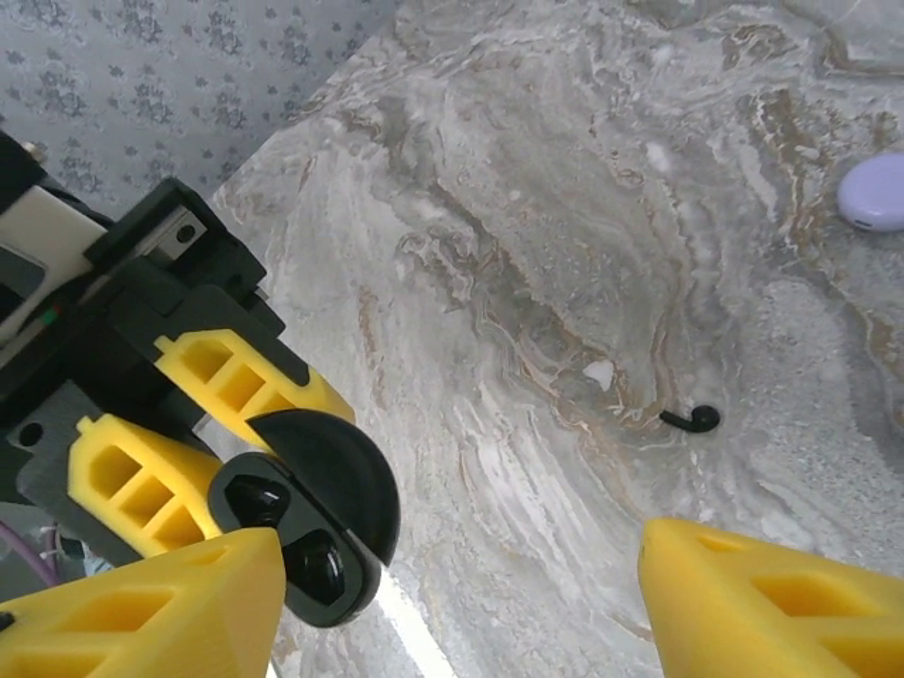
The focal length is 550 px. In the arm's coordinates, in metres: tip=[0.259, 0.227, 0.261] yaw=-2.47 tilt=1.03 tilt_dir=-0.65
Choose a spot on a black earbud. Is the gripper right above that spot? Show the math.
Black earbud: pixel (692, 418)
Spot straight below the gripper: (647, 626)
Error right in the picture ≈ 0.047 m
Error up in the picture ≈ 0.104 m
Picture right, in the arm's axes = (cos(yaw), sin(yaw)) = (cos(-2.47), sin(-2.47)) = (-0.783, -0.622)
Picture up, in the arm's axes = (-sin(yaw), cos(yaw)) = (0.622, -0.783)
Move = error right * picture right + error up * picture up = 0.047 * (-0.783, -0.622) + 0.104 * (0.622, -0.783) = (0.028, -0.111) m
Target = tip + move = (0.259, 0.227) + (0.028, -0.111) = (0.287, 0.116) m
Distance to move = sqrt(0.028^2 + (-0.111)^2) = 0.114 m
Lined up (within 0.02 m)? 0.114 >= 0.02, so no
